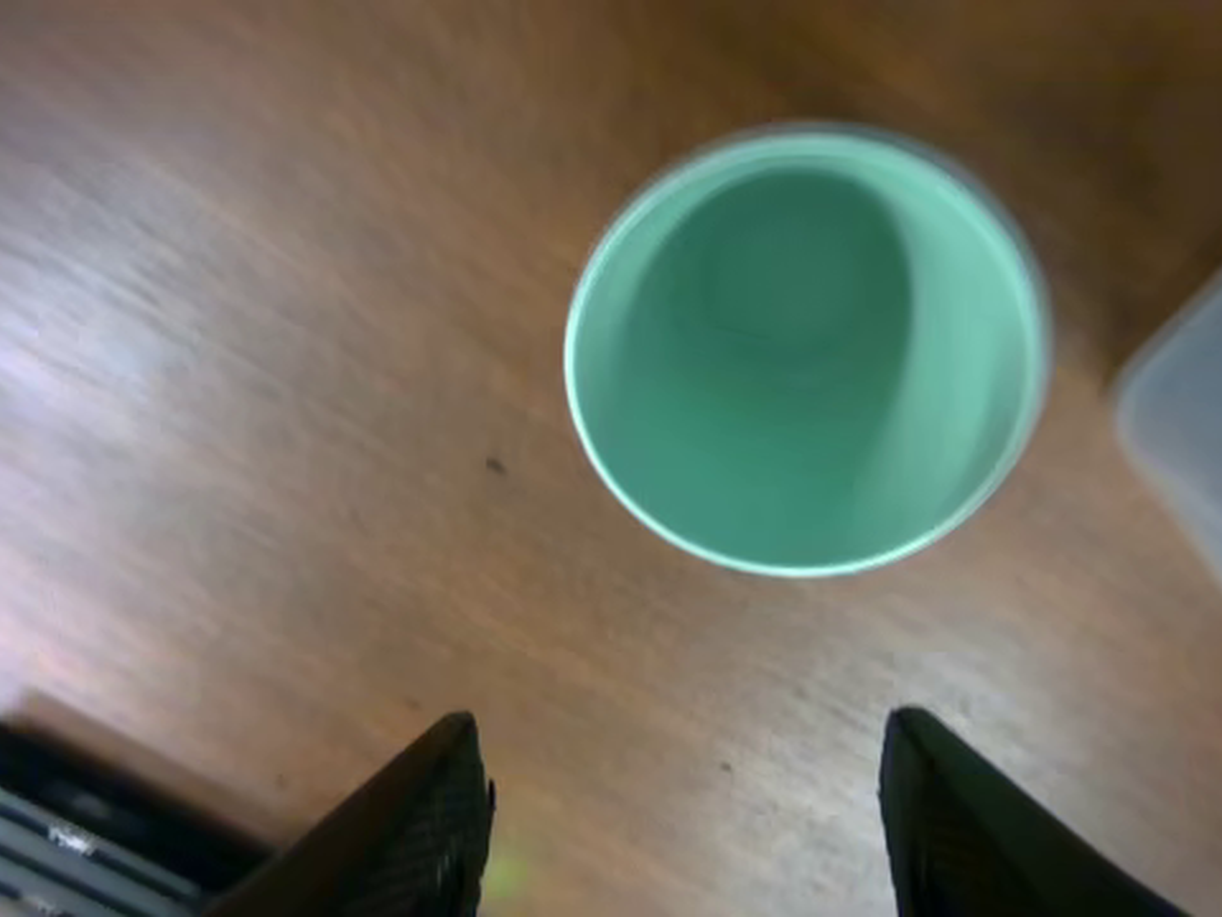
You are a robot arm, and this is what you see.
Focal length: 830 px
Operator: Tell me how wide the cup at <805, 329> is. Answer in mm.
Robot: 77 millimetres.
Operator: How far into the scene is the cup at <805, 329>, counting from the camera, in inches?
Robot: 8.5 inches.
